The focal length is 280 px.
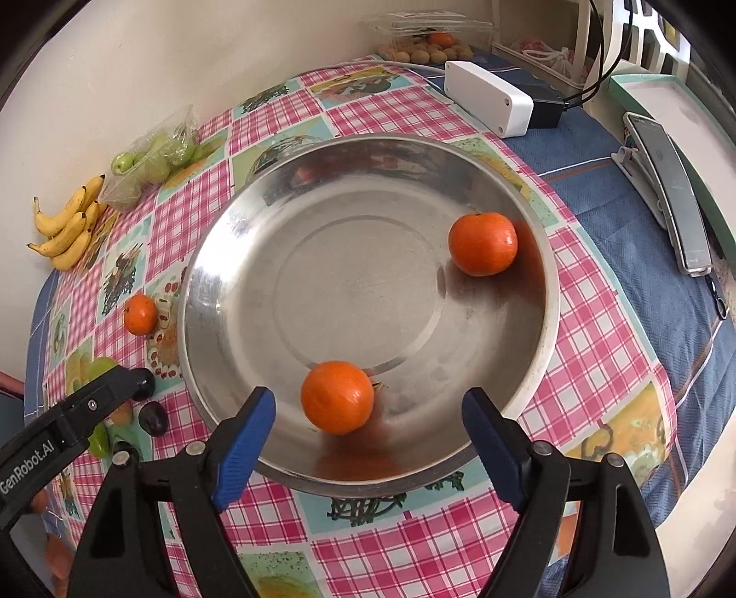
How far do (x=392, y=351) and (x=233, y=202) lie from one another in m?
0.16

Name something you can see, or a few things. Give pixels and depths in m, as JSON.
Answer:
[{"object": "steel bowl", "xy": [211, 294], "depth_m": 0.178}, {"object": "white box", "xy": [487, 99], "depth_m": 0.187}]

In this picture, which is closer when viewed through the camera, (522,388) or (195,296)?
(522,388)

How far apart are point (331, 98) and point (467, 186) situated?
9.23 inches

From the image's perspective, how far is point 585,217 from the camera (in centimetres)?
16.1

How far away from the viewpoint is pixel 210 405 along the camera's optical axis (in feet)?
0.45

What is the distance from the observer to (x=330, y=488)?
0.11 metres

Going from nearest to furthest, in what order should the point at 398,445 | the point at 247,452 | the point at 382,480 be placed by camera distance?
the point at 247,452
the point at 382,480
the point at 398,445

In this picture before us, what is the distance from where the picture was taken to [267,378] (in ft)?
0.54

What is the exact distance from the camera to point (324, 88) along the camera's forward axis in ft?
0.95

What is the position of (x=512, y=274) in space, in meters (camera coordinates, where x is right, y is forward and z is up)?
(0.085, 0.147, 0.024)

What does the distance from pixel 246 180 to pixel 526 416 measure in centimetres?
30.3

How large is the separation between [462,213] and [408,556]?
0.21 m

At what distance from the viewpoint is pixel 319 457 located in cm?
12.7

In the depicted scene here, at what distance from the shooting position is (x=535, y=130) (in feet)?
0.66

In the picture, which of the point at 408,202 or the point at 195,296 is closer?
the point at 195,296

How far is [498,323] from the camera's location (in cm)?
14.6

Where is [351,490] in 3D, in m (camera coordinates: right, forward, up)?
(-0.007, 0.106, -0.076)
